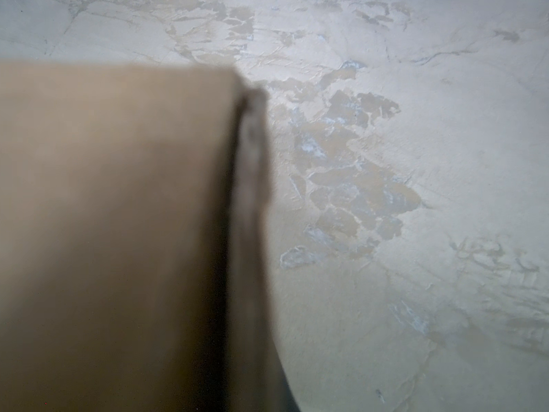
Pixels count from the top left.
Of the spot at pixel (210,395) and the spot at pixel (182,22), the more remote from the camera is the spot at pixel (182,22).
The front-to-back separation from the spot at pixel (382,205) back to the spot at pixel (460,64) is fifty-seven millimetres.
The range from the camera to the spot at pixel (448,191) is one hundred ninety-three millimetres.
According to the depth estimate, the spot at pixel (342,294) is one hundred sixty-one millimetres from the camera.
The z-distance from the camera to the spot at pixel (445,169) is one hundred ninety-nine millimetres.
